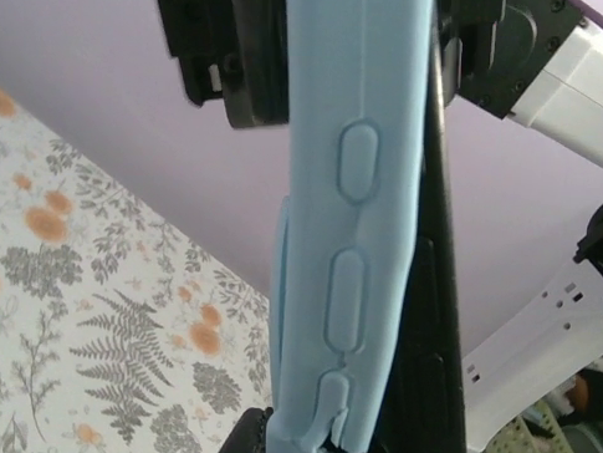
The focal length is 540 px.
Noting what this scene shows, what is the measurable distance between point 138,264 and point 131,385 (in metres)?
0.155

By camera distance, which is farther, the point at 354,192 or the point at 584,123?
the point at 584,123

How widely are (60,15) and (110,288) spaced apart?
331mm

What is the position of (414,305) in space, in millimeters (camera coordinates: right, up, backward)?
(14, -10, -66)

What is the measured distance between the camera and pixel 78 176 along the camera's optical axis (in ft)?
1.958

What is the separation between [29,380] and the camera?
1.270 feet

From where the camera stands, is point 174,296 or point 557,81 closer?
point 557,81

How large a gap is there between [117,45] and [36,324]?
35.8cm

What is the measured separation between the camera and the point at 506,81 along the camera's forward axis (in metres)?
0.253

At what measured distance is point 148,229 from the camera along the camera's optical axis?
62.8 centimetres

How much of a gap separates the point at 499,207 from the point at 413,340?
718 mm

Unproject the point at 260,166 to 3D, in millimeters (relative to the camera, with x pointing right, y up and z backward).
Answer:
(-54, 78, -705)

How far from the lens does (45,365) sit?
0.404 meters

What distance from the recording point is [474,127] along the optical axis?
68.4 cm

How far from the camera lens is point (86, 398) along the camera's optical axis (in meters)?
0.412

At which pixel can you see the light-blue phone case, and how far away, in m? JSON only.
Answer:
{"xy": [351, 233], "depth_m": 0.053}

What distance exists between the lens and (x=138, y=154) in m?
0.696

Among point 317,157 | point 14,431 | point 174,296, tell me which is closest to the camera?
point 317,157
